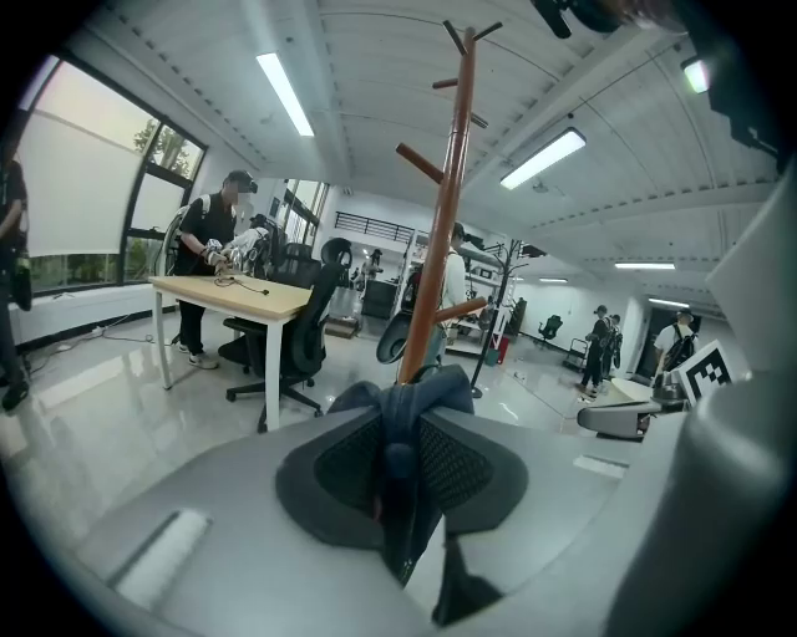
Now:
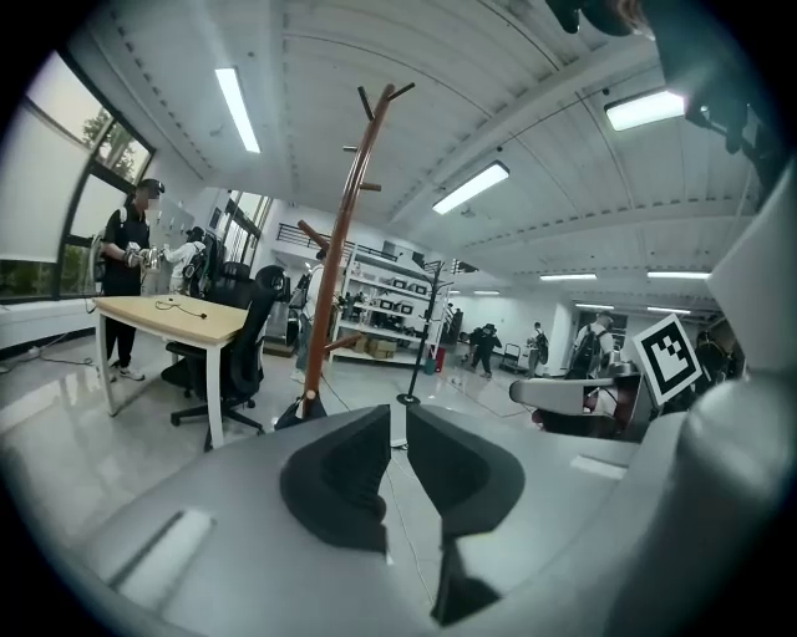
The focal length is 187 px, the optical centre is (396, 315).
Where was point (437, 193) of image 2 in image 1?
[504, 167]
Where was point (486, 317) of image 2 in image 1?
[551, 308]
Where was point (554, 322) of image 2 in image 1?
[625, 319]
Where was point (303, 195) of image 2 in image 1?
[359, 180]
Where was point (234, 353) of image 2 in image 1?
[297, 331]
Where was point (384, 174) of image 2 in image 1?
[444, 149]
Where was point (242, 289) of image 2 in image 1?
[304, 272]
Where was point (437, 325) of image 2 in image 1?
[503, 312]
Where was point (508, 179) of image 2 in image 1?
[584, 149]
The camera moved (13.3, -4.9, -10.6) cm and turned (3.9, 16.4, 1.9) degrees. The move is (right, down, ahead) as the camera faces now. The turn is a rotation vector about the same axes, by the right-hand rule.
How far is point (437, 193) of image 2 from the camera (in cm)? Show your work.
Match in image 1: (504, 167)
Lens distortion: too large to triangulate
Depth by eye ≈ 245.2 cm
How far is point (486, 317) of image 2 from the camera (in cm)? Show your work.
Match in image 1: (551, 308)
Lens distortion: too large to triangulate
Depth by eye ≈ 605.7 cm
